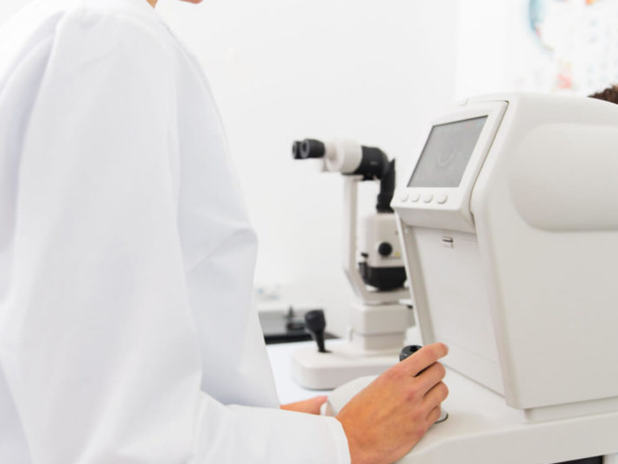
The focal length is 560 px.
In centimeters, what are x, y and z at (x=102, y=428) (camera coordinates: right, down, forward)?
(-16, 15, 45)

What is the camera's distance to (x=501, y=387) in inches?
28.8

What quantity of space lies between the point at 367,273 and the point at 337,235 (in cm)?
109

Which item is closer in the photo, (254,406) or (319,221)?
(254,406)

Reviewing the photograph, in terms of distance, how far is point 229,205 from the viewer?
0.56m

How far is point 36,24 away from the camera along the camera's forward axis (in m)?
0.47

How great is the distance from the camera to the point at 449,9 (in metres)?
2.53

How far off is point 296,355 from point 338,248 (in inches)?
45.1

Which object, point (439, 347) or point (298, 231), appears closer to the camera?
point (439, 347)

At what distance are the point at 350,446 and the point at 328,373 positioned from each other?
2.06ft

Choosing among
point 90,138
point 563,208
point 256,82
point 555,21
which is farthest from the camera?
point 256,82

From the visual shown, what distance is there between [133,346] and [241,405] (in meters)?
0.17

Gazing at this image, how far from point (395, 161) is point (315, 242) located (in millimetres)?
1048

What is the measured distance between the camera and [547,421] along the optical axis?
70 centimetres

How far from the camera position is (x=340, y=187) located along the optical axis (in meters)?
2.42

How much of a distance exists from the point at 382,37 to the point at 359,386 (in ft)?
6.44

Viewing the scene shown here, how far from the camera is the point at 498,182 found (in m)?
0.62

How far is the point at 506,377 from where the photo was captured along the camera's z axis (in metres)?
0.68

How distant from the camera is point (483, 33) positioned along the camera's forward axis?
2379 mm

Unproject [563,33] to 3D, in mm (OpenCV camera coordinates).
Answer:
(862, -671, 1893)

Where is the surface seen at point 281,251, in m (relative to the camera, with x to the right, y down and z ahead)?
(-0.12, 0.08, 2.35)

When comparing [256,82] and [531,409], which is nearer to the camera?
[531,409]

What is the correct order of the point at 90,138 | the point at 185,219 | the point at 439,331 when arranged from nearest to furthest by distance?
the point at 90,138 → the point at 185,219 → the point at 439,331
